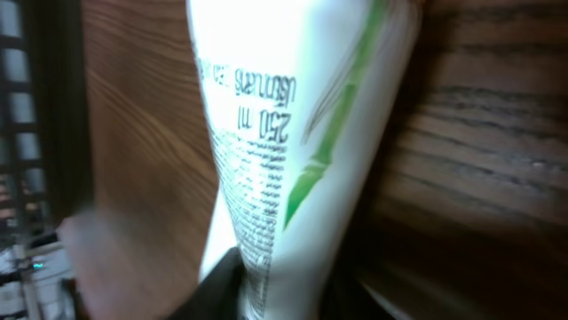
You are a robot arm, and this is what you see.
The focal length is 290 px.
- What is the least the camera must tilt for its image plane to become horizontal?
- 44°
